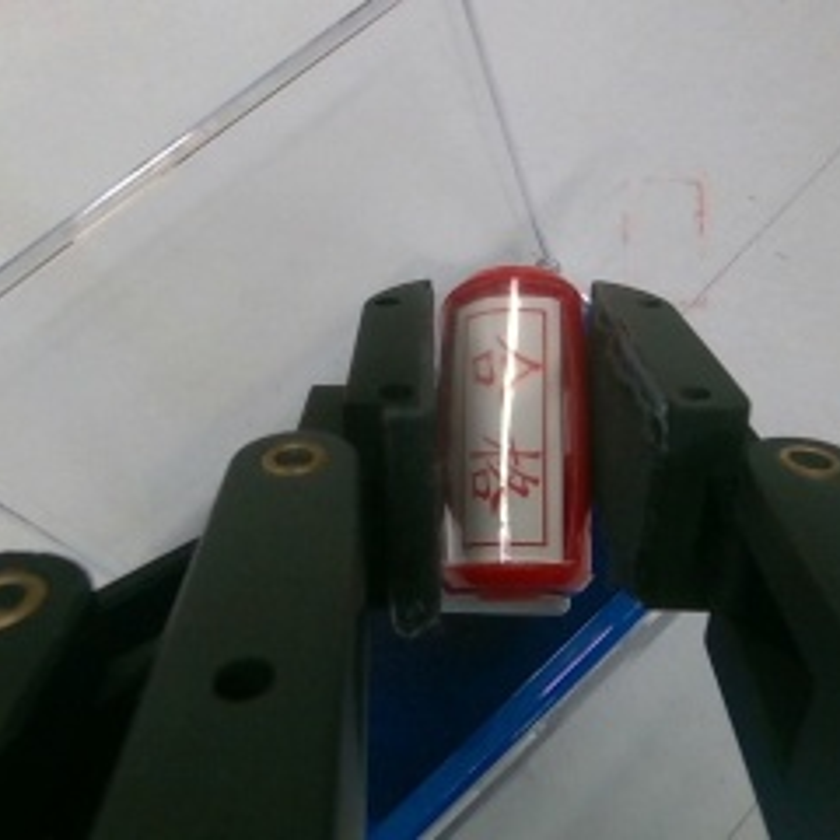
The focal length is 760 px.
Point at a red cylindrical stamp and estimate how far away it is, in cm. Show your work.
Position in the image: (512, 421)
Edge pixels: (514, 267), (514, 596)
Span in the image = 596 - 267 = 329 px
True span ≈ 4.6 cm
Depth = focal length × true span / span in the image = 760 × 4.6 / 329 = 10.6 cm
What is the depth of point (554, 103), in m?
0.242
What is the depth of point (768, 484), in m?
0.076
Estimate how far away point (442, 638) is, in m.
0.179
